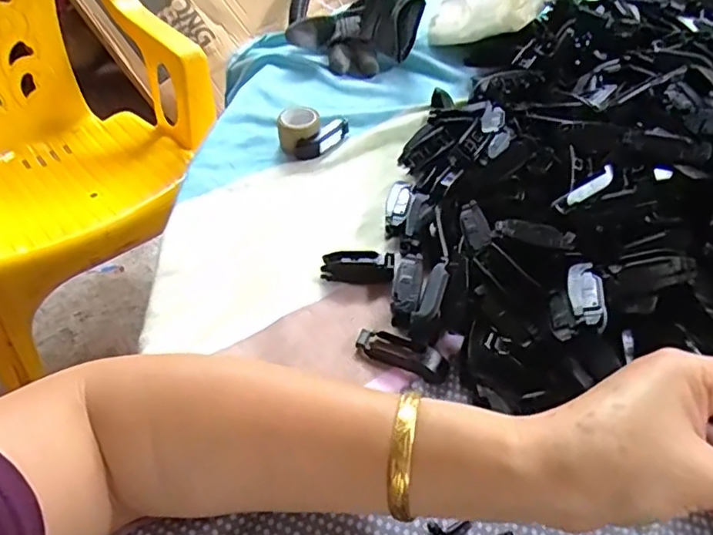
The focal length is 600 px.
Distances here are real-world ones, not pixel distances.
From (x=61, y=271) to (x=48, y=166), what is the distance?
35.2 cm

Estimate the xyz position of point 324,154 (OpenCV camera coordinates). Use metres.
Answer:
(-0.027, -0.094, 0.499)

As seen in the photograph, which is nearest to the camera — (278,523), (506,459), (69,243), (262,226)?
(506,459)

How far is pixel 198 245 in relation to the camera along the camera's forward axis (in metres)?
0.428

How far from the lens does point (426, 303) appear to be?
0.353m

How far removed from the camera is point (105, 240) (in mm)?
1016

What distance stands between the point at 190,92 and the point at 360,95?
736mm

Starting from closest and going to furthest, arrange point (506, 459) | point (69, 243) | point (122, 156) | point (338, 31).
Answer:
1. point (506, 459)
2. point (338, 31)
3. point (69, 243)
4. point (122, 156)

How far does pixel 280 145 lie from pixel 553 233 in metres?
0.246

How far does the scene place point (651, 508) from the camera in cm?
21.3

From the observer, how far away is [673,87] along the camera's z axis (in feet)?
1.338

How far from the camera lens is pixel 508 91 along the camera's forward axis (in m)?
0.512

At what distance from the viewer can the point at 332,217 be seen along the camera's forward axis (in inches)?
17.53

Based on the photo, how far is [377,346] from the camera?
35.8cm

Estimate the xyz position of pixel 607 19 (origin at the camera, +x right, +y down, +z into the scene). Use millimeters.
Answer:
(241, -238, 573)

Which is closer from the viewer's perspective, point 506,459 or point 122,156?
point 506,459

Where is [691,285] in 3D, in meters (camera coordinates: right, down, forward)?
(0.180, 0.010, 0.321)

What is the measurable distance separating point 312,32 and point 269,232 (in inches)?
10.26

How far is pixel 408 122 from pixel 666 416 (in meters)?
0.366

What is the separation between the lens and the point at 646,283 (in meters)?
0.327

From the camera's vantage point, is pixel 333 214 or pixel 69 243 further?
pixel 69 243

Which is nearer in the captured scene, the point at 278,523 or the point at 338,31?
the point at 278,523
